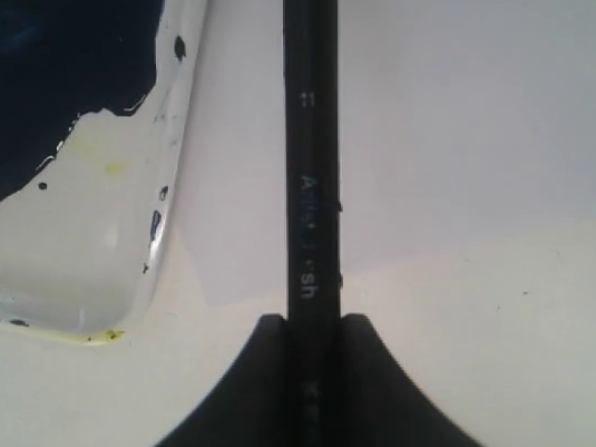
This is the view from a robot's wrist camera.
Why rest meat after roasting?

To help it keep its juices

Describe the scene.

A gripper holds a black rod-like handle with faded pale lettering in front of the camera. Below it is a pale surface with a sheet of white paper. At the upper left is a white tray holding something dark, with dark and yellow spots on it.

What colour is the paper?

The paper is white.

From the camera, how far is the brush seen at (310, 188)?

About 102 mm.

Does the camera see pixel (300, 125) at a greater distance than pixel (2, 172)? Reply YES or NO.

NO.

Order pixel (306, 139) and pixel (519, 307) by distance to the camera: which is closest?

Pixel (306, 139).

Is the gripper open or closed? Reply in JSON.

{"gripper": "closed"}

